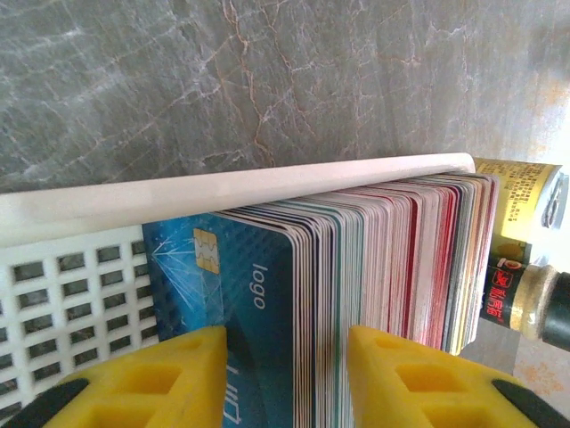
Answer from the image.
Tell me the distance between the long white slotted tray @ (223, 184) and the point at (34, 141).
5.1cm

Range to the credit cards @ (383, 259)?
9.9cm

Under 30cm from the camera, the small dark-capped bottle @ (522, 294)?
yep

Measure the small dark-capped bottle @ (522, 294) to the blue chip card @ (232, 267), straight line.
15.6cm

what's the gap in depth from the long white slotted tray @ (223, 184) to the point at (390, 159)
5.4cm

Am I right that the point at (468, 49) is closer to the camera than the blue chip card @ (232, 267), or not?
nope

